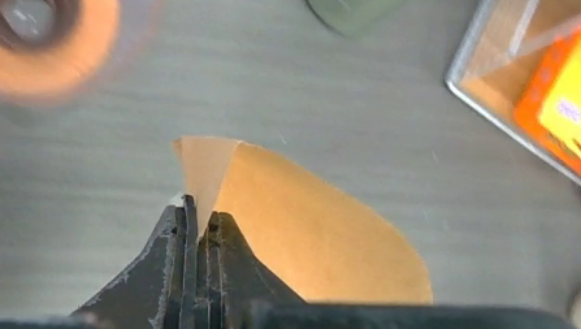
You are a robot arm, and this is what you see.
Camera distance of the point at (53, 79)? (in mm) Digits only. 294
Camera distance of the point at (86, 167)? (in mm) Digits only. 429
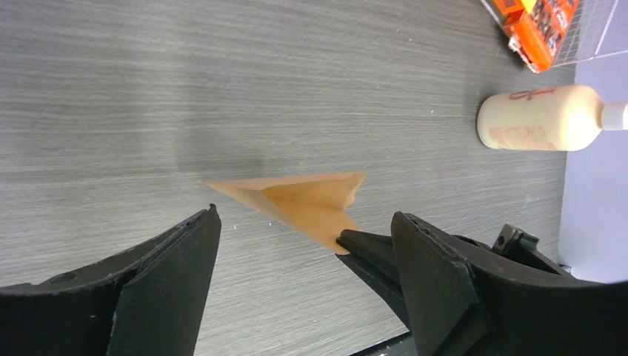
Camera distance of the point at (625, 181)? (in mm) Digits only. 550
Camera distance of the point at (218, 133)? (in mm) Digits only. 278
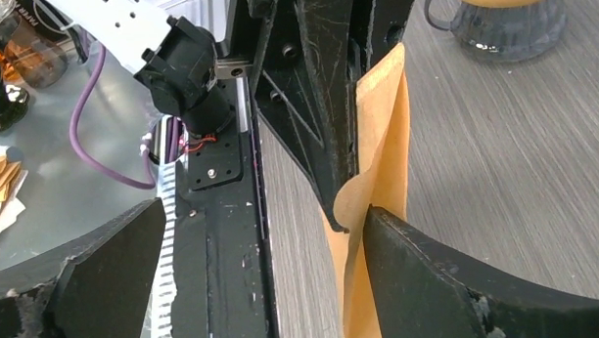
Camera distance of the point at (507, 318)? (in mm) Digits only. 62
Camera distance of the point at (575, 198)? (in mm) Digits only. 381
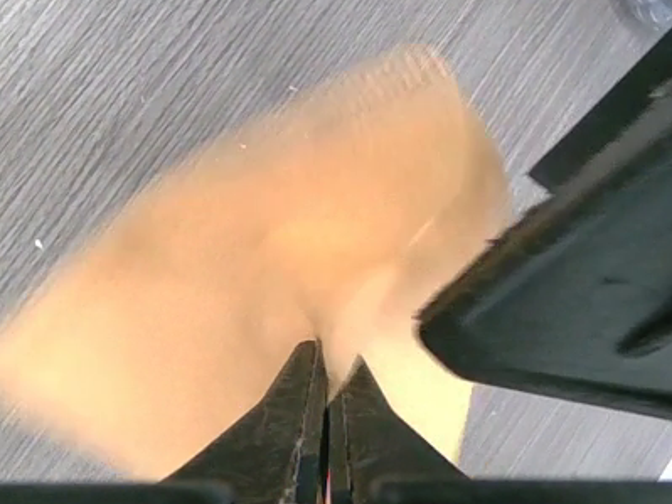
Camera distance of the point at (563, 408)? (in mm) Digits only. 528
Camera distance of the point at (236, 90)? (in mm) Digits only. 315
